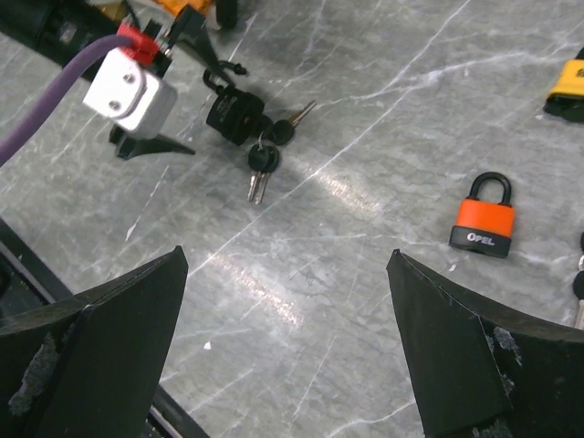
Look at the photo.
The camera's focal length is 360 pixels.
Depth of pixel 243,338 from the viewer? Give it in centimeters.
37.6

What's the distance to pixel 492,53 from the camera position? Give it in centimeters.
33.5

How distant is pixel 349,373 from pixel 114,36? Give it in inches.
12.8

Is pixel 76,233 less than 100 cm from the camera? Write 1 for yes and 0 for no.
1

